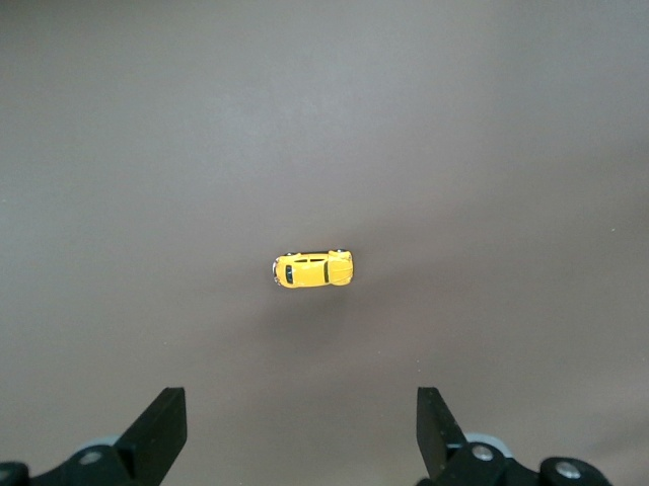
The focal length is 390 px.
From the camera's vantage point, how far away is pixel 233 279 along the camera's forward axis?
22.03 inches

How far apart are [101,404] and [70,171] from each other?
0.345 m

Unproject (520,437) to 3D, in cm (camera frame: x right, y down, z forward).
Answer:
(31.5, 31.1, 63.5)

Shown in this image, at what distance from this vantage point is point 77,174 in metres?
0.520

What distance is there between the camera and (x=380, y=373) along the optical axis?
1.967 ft

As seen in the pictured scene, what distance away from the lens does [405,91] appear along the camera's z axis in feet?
1.708

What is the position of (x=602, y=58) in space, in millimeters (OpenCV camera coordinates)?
(370, -255, 524)

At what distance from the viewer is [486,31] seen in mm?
511

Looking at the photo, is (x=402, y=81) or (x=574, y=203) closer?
(x=402, y=81)

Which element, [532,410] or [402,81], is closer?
[402,81]

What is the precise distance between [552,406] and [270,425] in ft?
1.480

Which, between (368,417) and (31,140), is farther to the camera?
(368,417)

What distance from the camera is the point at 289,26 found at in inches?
19.59

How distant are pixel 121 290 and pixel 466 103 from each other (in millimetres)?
545

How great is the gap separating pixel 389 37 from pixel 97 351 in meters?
0.599

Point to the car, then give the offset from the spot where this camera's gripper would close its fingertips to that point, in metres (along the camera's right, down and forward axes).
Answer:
[312, 270], offset (-0.009, -0.031, 0.363)

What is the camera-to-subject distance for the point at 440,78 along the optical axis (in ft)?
1.704

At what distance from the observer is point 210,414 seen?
1.966 feet
